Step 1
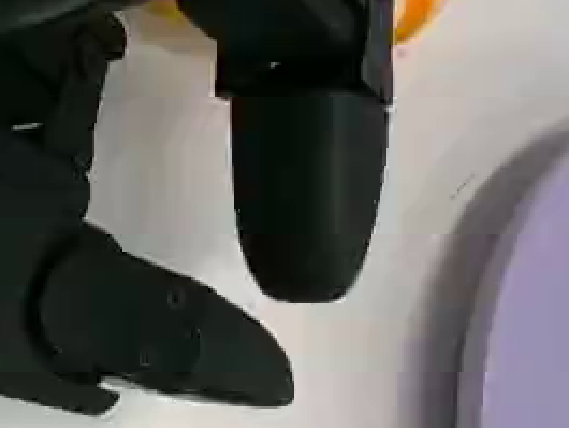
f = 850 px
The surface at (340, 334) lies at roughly 21.4 cm from the camera.
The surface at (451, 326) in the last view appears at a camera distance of 23.3 cm.
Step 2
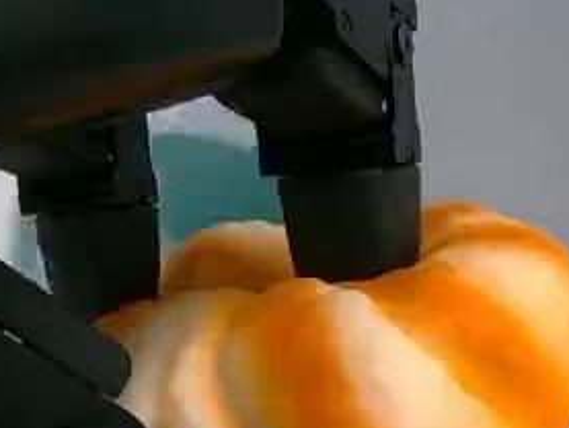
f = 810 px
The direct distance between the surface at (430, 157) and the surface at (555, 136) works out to 6.6 cm.
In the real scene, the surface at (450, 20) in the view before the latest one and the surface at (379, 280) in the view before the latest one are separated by 8.2 cm, point to point.
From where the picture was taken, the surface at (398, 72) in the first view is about 23.3 cm away.
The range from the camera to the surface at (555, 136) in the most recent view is 39.8 cm.
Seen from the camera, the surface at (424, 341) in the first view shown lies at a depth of 22.7 cm.
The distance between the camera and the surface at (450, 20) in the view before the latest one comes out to 24.6 cm.
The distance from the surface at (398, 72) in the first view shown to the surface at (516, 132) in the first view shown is 4.6 cm.
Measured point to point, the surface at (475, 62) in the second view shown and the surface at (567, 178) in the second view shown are 7.3 cm apart.
